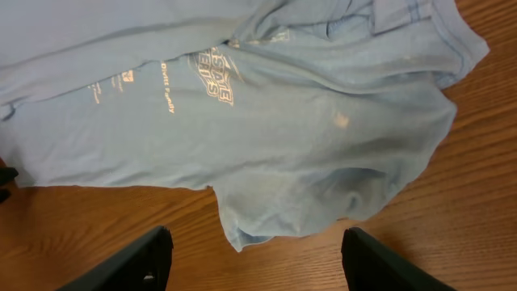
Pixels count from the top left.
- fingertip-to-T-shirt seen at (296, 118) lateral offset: 4.2 centimetres right
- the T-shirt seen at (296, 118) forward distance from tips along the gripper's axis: 19.7 centimetres
